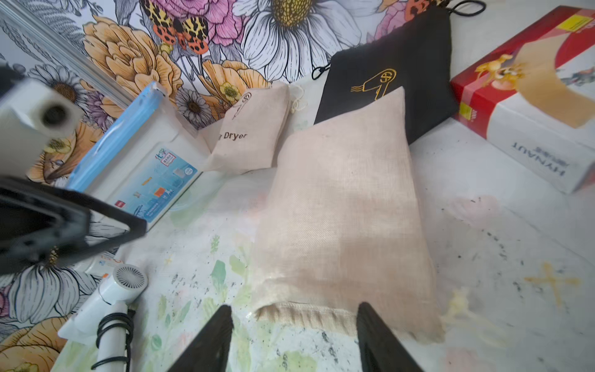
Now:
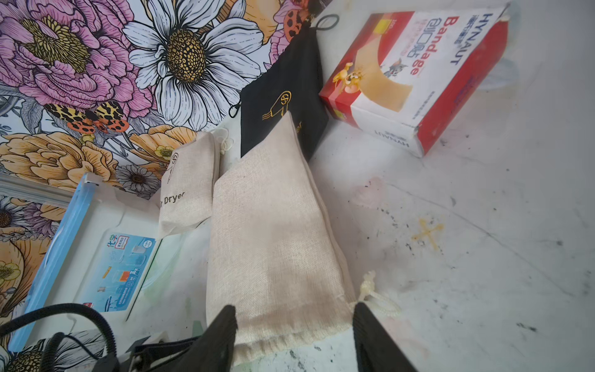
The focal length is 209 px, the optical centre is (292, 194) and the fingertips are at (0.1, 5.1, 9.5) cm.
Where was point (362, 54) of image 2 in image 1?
[531, 49]
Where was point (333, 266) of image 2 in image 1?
[423, 267]
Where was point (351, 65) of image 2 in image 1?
[509, 58]
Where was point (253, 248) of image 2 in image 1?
[324, 209]
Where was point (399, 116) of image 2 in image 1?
[575, 134]
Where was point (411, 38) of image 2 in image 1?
out of view
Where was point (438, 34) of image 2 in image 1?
out of view
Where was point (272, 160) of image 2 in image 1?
[369, 129]
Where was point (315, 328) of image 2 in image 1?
[396, 326]
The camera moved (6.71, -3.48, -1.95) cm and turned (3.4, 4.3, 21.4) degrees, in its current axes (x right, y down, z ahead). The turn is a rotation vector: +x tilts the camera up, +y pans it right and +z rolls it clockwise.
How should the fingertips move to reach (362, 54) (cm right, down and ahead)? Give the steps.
Same point in image 1: (531, 49)
Lens distortion: small
Without the rotation = (531, 49) rotated by (-3.4, -4.3, -21.4) degrees = (431, 10)
Shift in x = 431 - 362 = 69 px
Pixels from centre = 431 - 292 = 139 px
Depth = (focal length × move right - pixels from centre × move ahead) / shift = (209 × 6.71 - 139 × (-1.95)) / 69 = (1402.39 - (-271.05)) / 69 = 1673.44 / 69 = 24.3 cm
Right of the camera ≈ 8.2 cm
Down from the camera ≈ -15.3 cm
Offset = (right, down, depth) - fingertips = (8.2, -15.3, 24.3) - (0.1, 5.1, 9.5) = (8.1, -20.4, 14.8) cm
Would closing now pinch that exact spot? no
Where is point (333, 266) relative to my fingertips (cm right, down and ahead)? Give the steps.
Same point in image 1: (423, 267)
Lens distortion: small
Without the rotation = (423, 267) rotated by (-3.4, -4.3, -21.4) degrees = (423, 228)
Shift in x = 423 - 333 = 90 px
Pixels from centre = 423 - 292 = 131 px
Depth = (focal length × move right - pixels from centre × move ahead) / shift = (209 × 6.71 - 131 × (-1.95)) / 90 = (1402.39 - (-255.45)) / 90 = 1657.84 / 90 = 18.4 cm
Right of the camera ≈ 3.7 cm
Down from the camera ≈ 5.9 cm
Offset = (right, down, depth) - fingertips = (3.7, 5.9, 18.4) - (0.1, 5.1, 9.5) = (3.6, 0.8, 8.9) cm
Would closing now pinch that exact spot? no
